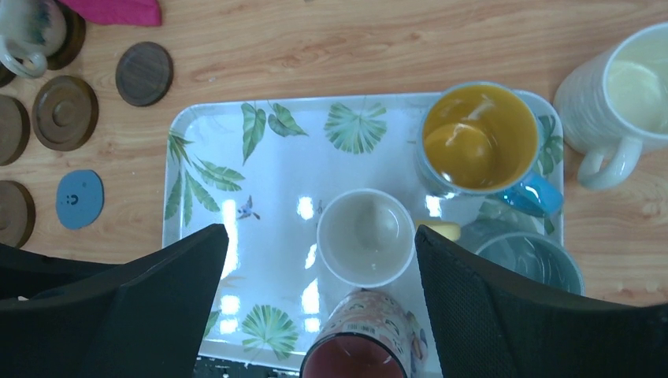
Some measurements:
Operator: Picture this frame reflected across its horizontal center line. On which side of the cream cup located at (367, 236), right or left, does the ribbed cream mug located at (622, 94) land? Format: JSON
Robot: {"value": "right"}
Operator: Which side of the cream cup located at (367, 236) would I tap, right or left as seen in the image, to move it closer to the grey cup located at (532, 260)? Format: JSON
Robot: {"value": "left"}
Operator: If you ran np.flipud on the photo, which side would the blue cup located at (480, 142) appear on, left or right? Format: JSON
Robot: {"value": "right"}
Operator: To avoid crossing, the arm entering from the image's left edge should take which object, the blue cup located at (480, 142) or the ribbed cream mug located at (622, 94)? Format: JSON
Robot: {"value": "the blue cup"}
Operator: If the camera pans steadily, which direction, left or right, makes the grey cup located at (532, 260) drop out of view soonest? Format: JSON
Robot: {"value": "left"}
